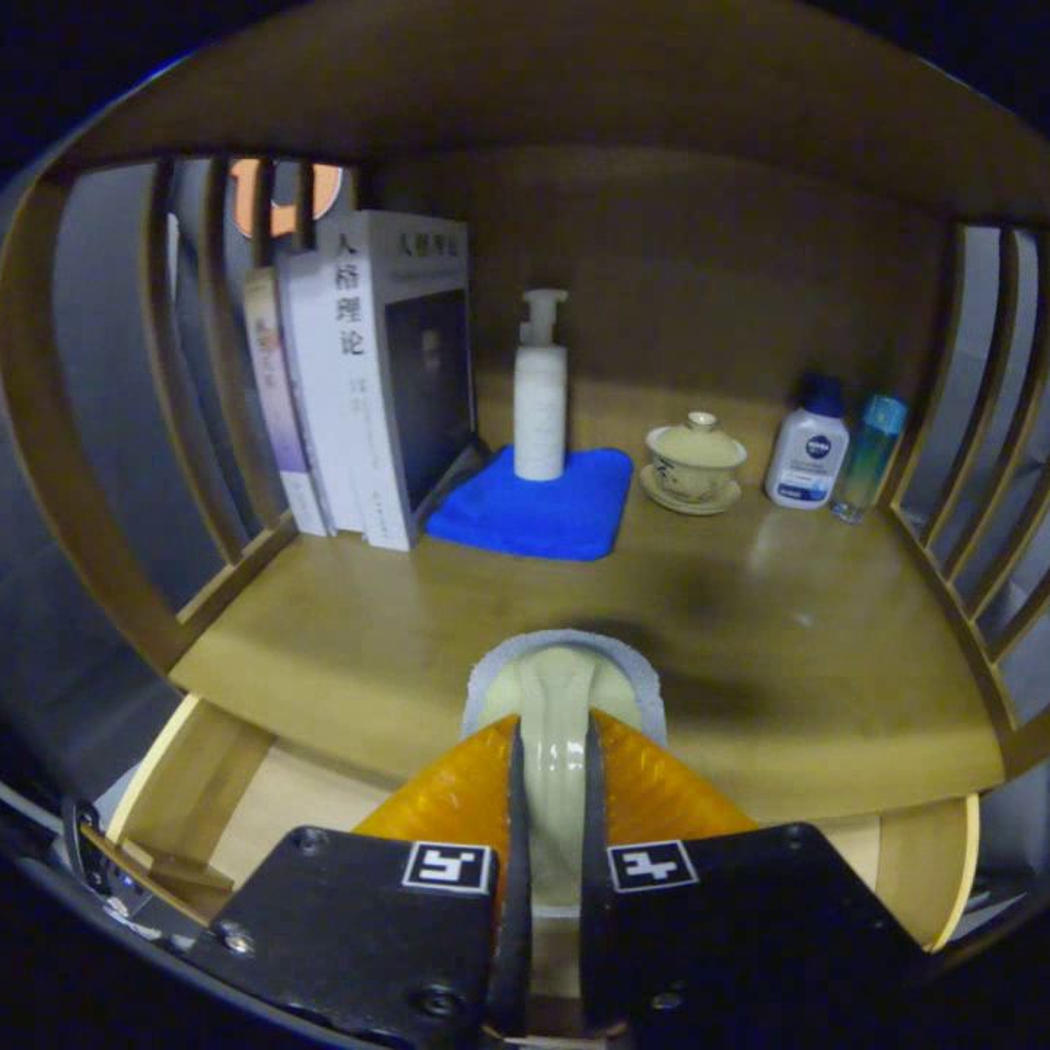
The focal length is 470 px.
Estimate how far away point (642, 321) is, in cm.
35.5
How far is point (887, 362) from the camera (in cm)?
31.9
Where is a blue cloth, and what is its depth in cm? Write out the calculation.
Pixel: (538, 519)
Opposite edges: (444, 501), (624, 506)
Apparent size = sqrt((624 - 444)^2 + (506 - 501)^2) = 180 px
Real size: about 13.7 cm
Depth = focal length * real size / apparent size = 470 * 13.7 / 180 = 35.8 cm
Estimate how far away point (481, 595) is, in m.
0.295
